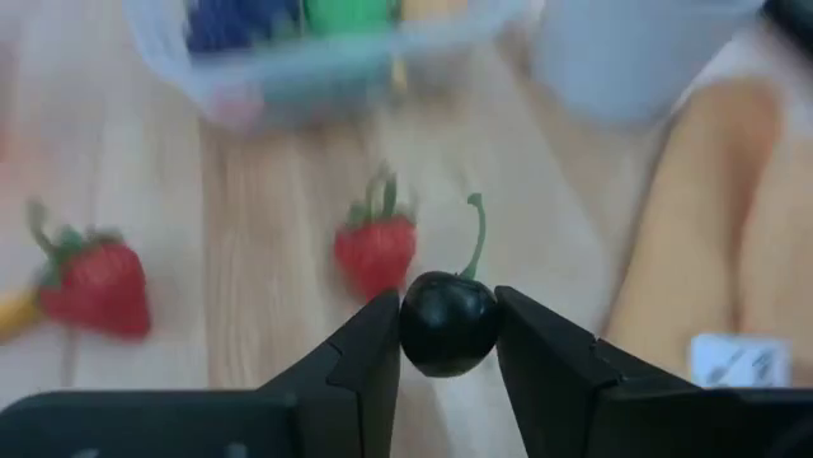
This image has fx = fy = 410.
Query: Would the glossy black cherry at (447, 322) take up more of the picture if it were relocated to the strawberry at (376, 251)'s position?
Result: no
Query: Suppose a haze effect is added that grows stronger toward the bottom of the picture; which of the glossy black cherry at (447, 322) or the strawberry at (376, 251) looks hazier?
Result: the glossy black cherry
